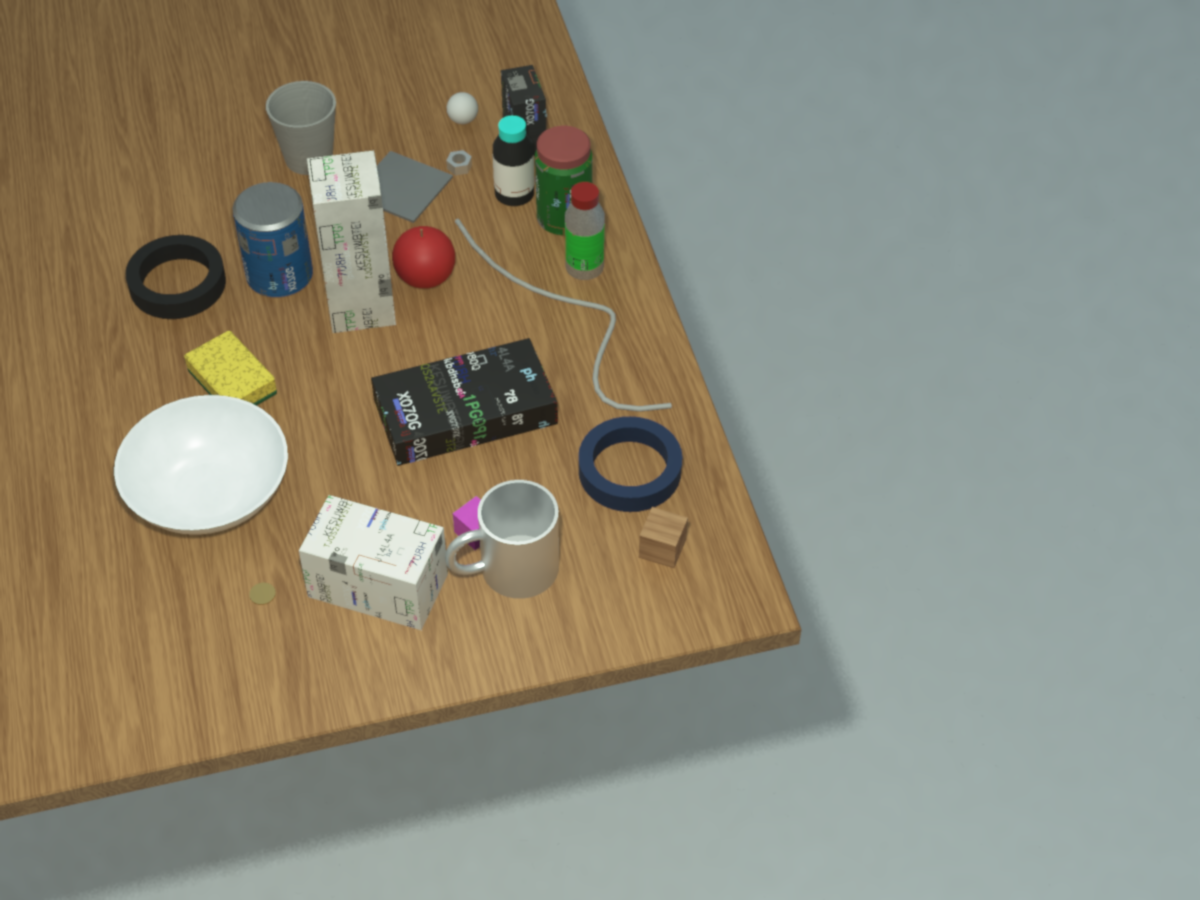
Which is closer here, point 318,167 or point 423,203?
point 318,167

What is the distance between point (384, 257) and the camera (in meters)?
1.982

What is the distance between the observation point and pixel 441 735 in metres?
2.672

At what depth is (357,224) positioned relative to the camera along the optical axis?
6.359ft

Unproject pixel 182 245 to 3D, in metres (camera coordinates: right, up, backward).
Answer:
(-0.462, 0.226, -2.106)

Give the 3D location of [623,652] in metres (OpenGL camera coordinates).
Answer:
(0.022, -0.192, -1.805)

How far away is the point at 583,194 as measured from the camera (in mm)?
2030

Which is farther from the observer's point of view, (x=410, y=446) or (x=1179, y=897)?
(x=1179, y=897)

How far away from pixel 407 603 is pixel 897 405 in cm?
144.5

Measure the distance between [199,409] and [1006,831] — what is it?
128.5 cm

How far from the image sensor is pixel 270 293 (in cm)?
207.8

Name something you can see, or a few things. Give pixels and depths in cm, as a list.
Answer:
- cup (303, 122): 222.1 cm
- nut (457, 166): 220.1 cm

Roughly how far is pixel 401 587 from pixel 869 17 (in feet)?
7.343

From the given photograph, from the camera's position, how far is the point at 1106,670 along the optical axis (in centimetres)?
274.7

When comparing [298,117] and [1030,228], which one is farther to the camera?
[1030,228]

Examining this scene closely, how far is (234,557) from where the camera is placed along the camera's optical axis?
1.870m

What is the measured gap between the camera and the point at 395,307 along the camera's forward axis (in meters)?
2.081

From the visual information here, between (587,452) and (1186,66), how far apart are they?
212.5cm
